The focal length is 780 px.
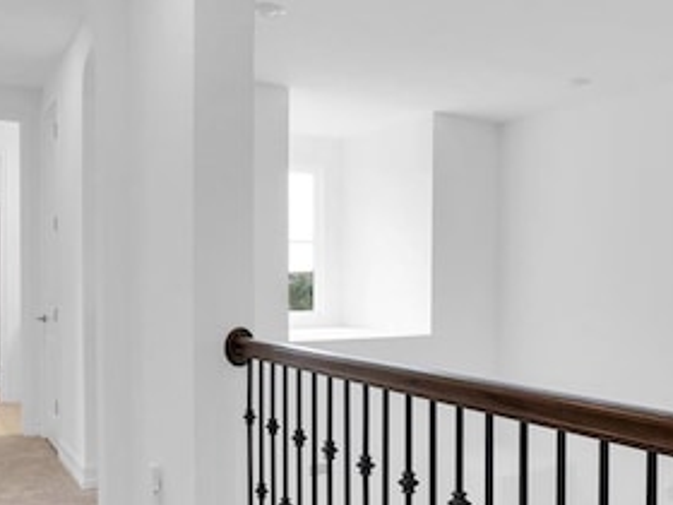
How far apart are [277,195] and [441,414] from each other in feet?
6.70

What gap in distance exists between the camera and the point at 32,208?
5881mm

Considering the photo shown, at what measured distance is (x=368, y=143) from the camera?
7.30 metres

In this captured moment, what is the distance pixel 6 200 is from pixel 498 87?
460 centimetres

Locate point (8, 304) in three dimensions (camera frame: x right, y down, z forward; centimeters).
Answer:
(-279, 47, 728)

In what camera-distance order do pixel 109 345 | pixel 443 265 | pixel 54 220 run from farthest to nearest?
pixel 443 265 → pixel 54 220 → pixel 109 345

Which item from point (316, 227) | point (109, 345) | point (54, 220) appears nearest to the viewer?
point (109, 345)

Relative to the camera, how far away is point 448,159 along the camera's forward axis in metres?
6.36

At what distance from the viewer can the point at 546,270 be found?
6080mm

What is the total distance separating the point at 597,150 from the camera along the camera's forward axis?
5.61 meters

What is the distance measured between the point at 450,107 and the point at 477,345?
1.96 metres

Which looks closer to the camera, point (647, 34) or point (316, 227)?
point (647, 34)

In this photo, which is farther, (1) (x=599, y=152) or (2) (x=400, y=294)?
(2) (x=400, y=294)

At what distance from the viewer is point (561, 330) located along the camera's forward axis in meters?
5.91

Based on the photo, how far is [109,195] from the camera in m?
3.35

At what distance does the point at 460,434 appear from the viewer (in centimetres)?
149

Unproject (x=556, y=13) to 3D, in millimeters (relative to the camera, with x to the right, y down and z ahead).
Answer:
(1117, -1202, 3902)

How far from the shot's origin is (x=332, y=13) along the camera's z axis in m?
4.13

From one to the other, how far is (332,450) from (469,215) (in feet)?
15.3

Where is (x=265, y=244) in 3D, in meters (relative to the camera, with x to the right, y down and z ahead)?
(-0.50, -0.05, 6.03)

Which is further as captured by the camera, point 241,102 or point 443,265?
point 443,265

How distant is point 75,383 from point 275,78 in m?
2.37

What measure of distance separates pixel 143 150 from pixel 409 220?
148 inches
